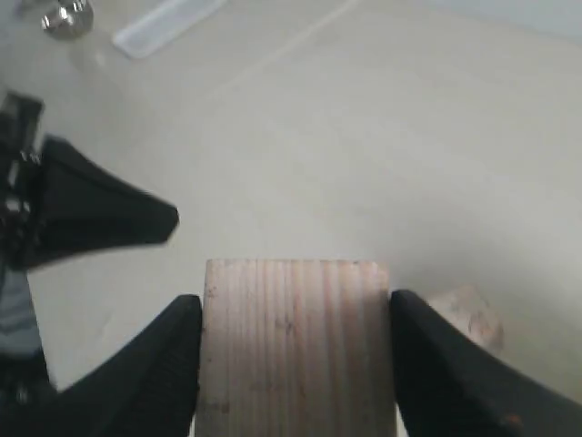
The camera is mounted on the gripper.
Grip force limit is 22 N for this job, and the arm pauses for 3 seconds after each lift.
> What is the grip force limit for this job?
22 N
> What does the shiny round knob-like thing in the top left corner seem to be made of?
Shiny metal
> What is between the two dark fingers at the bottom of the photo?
A pinkish, ridged block-like object
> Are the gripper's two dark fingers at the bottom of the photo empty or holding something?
They are holding a pale pinkish block-like object.
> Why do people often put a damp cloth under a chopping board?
It stops the board from sliding around while they cut.
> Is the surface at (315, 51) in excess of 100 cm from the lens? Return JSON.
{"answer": false}
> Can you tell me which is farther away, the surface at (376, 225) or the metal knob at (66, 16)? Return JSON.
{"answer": "metal knob at (66, 16)"}
